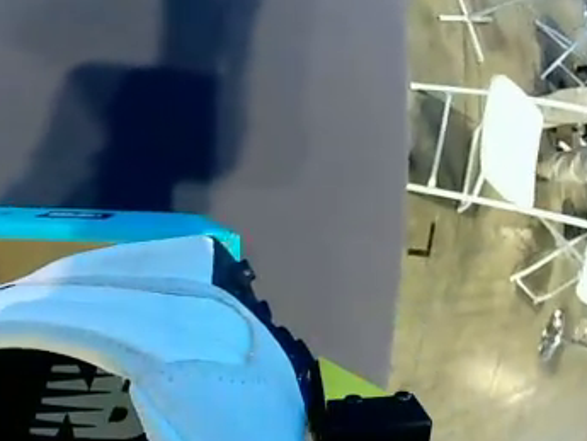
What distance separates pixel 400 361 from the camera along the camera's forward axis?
145.5 cm

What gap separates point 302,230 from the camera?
0.372m

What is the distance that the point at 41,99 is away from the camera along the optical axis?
0.266 metres

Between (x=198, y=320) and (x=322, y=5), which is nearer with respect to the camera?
(x=198, y=320)

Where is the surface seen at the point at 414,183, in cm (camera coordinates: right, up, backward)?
(48.7, 15.1, -139.2)

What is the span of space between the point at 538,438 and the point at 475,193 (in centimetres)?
288.0

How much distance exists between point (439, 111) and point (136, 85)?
140.9 cm

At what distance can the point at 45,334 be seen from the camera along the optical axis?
6.8 cm

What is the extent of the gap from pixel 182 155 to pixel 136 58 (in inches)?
4.26

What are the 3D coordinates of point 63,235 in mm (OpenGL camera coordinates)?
(-126, -8, -169)

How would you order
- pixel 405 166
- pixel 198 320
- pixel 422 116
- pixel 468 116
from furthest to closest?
pixel 468 116, pixel 422 116, pixel 405 166, pixel 198 320

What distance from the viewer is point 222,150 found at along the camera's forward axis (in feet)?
1.102

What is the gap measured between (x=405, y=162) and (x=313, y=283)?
18.2 cm

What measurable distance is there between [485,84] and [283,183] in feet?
5.427

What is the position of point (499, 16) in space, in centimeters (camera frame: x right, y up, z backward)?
(118.3, 117.4, -157.5)

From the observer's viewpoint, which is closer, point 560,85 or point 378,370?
point 378,370

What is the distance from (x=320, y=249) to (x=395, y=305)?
0.435 ft

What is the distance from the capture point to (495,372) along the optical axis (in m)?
1.782

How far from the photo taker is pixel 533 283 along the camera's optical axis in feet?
5.997

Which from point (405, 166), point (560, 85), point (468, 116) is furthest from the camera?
point (560, 85)

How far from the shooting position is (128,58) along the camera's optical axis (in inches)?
11.57

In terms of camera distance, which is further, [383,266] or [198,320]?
[383,266]

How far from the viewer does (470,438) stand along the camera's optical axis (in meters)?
1.782
